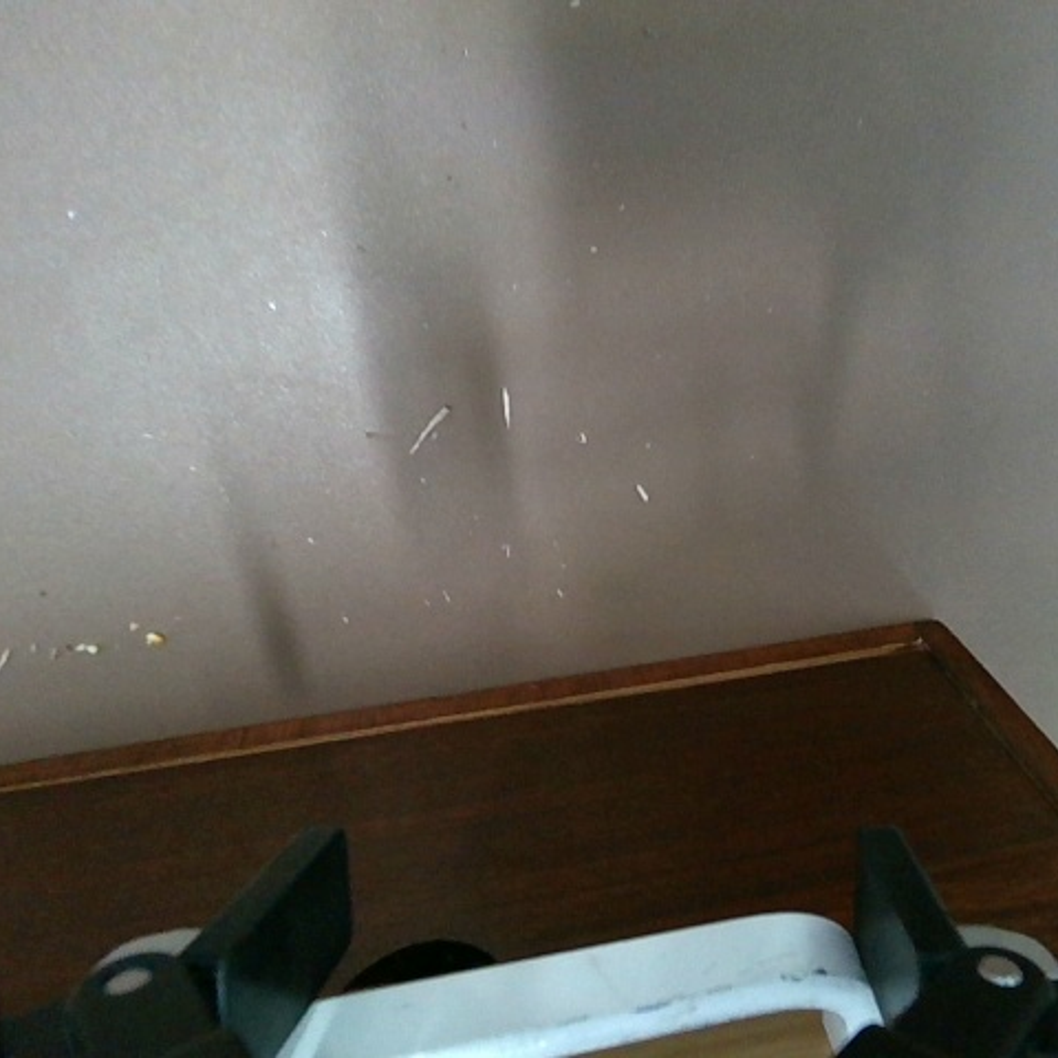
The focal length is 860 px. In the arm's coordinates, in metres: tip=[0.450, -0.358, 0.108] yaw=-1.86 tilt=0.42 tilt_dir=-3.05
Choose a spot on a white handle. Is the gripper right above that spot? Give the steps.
White handle: at (607, 995)
Where the gripper would land: (601, 861)
Gap right in the image: about -0.002 m
Gap up in the image: about 0.005 m (measured in the arm's xy plane; from this camera angle, the point appears below the landing spot)
Image right, in the arm's axes = (cos(yaw), sin(yaw)) = (cos(-1.86), sin(-1.86)) = (-0.285, -0.958)
Image up, in the arm's axes = (-sin(yaw), cos(yaw)) = (0.958, -0.285)
Move = gap right * image right + gap up * image up = -0.002 * (-0.285, -0.958) + 0.005 * (0.958, -0.285) = (0.005, 0.000) m
Goal = tip + move = (0.450, -0.358) + (0.005, 0.000) = (0.455, -0.358) m
Length of the move = sqrt(0.005^2 + 0.000^2) = 0.005 m
Lined up (within 0.02 m)? 0.005 < 0.02, so yes
